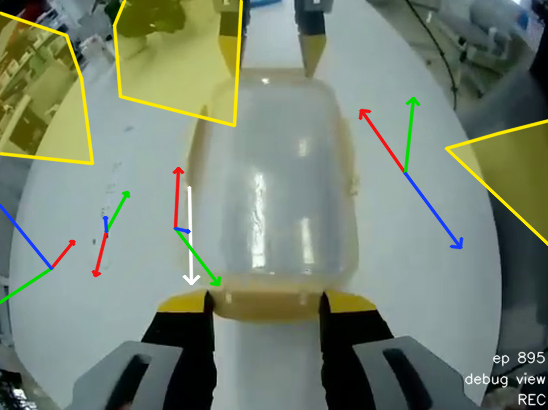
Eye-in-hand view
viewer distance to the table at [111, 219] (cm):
29.5
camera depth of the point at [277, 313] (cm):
12.0
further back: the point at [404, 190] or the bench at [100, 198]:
bench at [100, 198]
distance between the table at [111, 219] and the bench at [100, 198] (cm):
6.1
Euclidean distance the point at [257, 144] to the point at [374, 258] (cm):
17.5
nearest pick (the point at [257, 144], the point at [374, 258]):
point at [257, 144]
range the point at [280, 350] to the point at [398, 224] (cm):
19.6
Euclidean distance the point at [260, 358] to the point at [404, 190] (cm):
26.2
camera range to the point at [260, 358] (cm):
20.7
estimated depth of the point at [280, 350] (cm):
20.8
